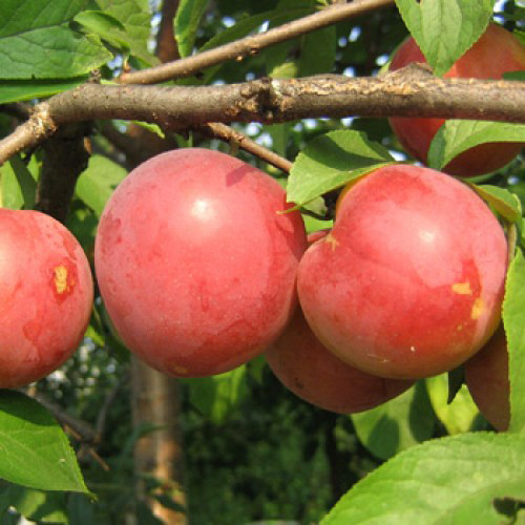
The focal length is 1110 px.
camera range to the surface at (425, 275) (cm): 20.2
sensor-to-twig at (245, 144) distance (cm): 23.3
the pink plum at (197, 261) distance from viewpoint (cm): 20.9
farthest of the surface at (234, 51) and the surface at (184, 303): surface at (234, 51)
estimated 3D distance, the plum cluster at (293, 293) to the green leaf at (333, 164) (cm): 2.7
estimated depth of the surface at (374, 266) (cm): 20.4
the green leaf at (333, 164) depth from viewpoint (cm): 21.9
